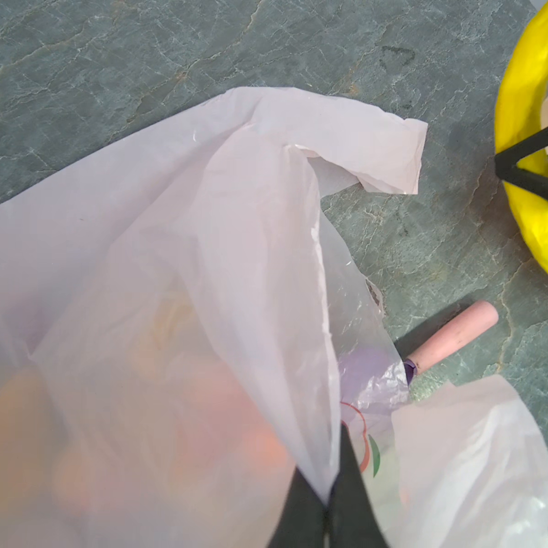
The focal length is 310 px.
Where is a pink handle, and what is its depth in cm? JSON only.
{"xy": [477, 318], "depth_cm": 28.8}
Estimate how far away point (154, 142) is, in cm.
28.9
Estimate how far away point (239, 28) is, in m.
0.333
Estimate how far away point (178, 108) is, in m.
0.302
